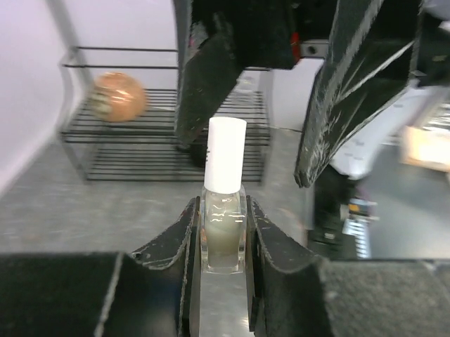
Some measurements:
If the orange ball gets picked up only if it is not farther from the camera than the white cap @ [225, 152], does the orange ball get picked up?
no
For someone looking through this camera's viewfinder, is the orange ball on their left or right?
left
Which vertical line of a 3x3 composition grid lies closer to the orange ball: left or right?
left
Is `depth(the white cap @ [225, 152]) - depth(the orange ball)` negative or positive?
negative
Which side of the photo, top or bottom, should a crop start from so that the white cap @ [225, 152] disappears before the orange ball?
bottom
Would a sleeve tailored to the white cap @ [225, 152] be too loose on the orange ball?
no
